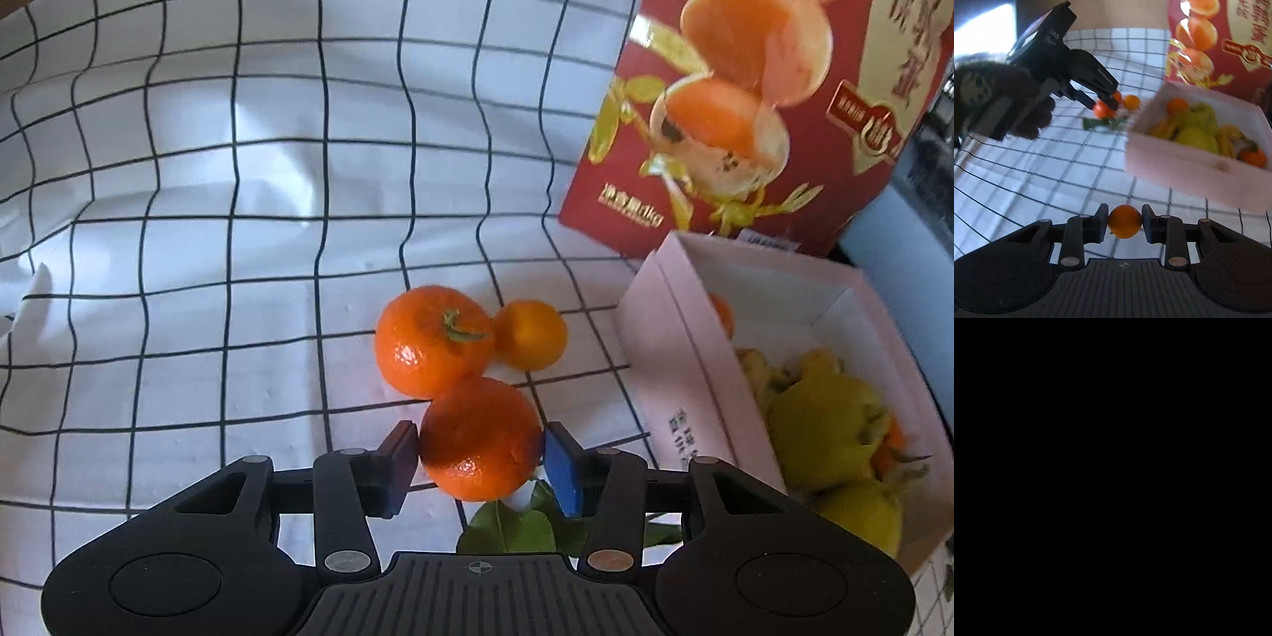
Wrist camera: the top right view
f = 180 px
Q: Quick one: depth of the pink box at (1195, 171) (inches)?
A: About 7.1 inches from the camera.
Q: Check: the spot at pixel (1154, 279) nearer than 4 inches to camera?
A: Yes.
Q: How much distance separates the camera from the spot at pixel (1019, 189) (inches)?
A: Roughly 8.9 inches from the viewpoint.
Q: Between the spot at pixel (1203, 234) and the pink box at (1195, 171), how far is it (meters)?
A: 0.120 meters or so.
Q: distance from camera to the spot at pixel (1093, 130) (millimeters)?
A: Close to 316 millimeters.
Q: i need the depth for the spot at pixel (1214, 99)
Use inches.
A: I'd say 11.3 inches.
